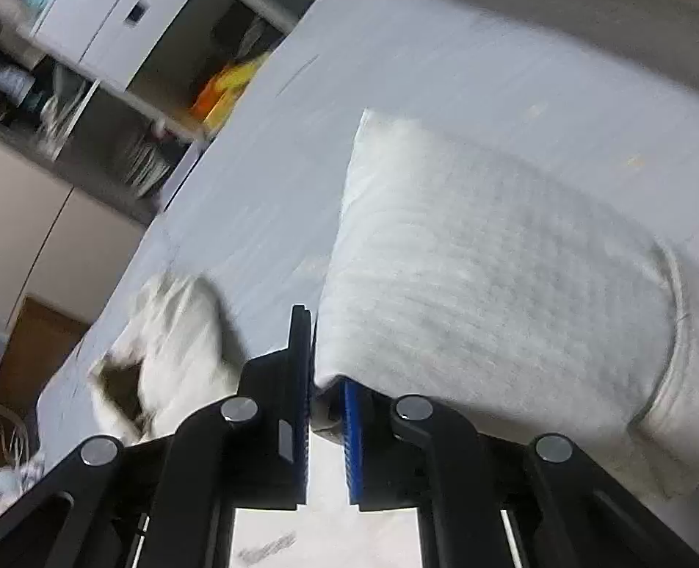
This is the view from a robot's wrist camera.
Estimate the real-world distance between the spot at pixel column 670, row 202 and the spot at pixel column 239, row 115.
743 mm
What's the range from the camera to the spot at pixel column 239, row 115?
789 mm
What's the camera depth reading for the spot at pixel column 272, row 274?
531 mm
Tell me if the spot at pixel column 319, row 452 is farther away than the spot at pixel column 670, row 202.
Yes
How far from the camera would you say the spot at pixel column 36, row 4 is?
1032 mm
